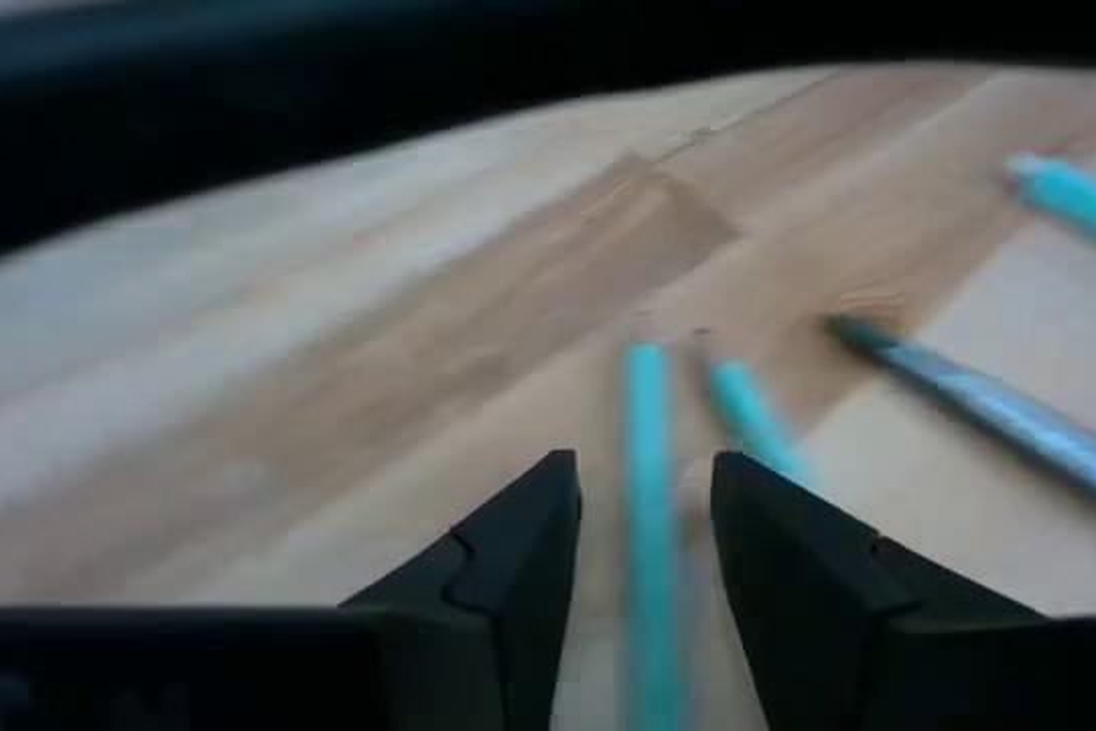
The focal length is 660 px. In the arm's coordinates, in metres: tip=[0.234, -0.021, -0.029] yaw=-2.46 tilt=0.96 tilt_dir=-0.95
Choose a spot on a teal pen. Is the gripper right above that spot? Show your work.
Teal pen: at (1060, 189)
Where the gripper would land: (645, 486)
Gap right in the picture ≈ 0.094 m
Gap up in the picture ≈ 0.069 m
Picture right, in the arm's axes = (cos(yaw), sin(yaw)) = (cos(-2.46), sin(-2.46)) = (-0.777, -0.630)
Picture up, in the arm's axes = (-sin(yaw), cos(yaw)) = (0.630, -0.777)
Move = gap right × picture right + gap up × picture up = 0.094 × (-0.777, -0.630) + 0.069 × (0.630, -0.777) = (-0.030, -0.113) m
New position = tip + move = (0.234, -0.021) + (-0.030, -0.113) = (0.204, -0.134) m
Length of the move = √((-0.030)² + (-0.113)²) = 0.117 m
Lined up (within 0.02 m)? 0.117 ≥ 0.02, so no
